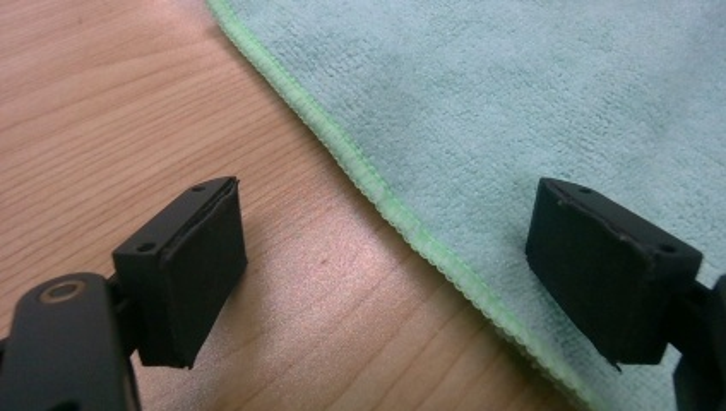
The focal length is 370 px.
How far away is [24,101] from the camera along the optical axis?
12.2 centimetres

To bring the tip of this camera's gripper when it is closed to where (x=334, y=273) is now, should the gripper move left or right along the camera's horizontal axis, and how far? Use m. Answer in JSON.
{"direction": "left", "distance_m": 0.018}

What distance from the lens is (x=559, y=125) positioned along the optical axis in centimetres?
10.7

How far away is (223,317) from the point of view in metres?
0.095

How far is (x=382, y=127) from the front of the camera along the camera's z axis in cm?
10.3

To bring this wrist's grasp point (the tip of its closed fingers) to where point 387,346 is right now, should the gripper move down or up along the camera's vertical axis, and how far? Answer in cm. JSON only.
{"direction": "down", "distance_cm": 3.3}

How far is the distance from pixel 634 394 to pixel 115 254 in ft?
0.341

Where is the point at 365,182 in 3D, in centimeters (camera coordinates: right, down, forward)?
(0.1, -0.6, 10.1)

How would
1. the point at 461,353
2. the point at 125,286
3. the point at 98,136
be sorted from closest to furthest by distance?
the point at 125,286 → the point at 461,353 → the point at 98,136

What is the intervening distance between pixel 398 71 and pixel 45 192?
111 mm

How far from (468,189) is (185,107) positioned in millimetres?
94

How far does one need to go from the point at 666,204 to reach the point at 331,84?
9.7 cm

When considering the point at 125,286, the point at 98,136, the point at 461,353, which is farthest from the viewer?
the point at 98,136

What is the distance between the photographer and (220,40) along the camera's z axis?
0.446ft

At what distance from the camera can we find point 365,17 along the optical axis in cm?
12.7

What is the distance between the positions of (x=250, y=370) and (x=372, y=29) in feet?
0.359

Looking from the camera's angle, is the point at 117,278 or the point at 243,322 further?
the point at 243,322

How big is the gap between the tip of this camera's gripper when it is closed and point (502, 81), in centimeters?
5.3

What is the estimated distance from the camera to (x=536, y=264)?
3.41 inches

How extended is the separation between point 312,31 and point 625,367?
13.0 cm

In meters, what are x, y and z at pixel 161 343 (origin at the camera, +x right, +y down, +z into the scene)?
(-0.035, 0.024, 0.065)

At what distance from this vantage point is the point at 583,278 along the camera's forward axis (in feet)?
0.240

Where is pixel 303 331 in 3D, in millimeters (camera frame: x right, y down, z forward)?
(-15, 32, 94)

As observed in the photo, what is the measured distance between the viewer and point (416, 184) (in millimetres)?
97

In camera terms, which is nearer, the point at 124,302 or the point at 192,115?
the point at 124,302

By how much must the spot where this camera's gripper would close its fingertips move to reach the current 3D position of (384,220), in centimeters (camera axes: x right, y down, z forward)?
(-0.4, 0.2, -0.9)

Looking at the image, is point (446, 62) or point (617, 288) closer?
point (617, 288)
